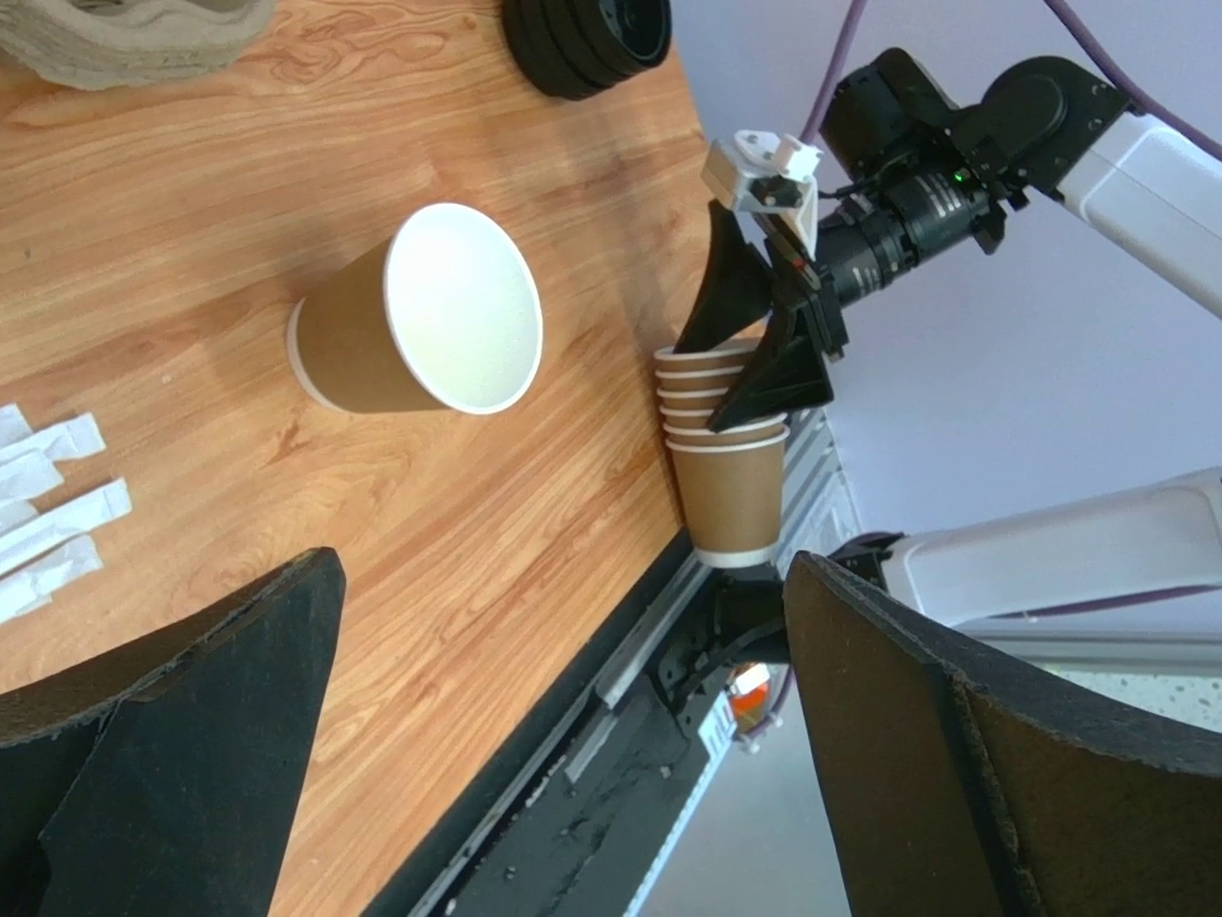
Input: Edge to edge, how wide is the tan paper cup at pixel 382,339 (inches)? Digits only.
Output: 4.3
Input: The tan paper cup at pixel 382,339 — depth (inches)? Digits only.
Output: 12.5
